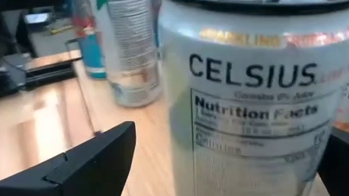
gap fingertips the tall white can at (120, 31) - 6.4 in
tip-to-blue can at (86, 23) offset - left 5.6 in, up 0.9 in, forward 8.0 in
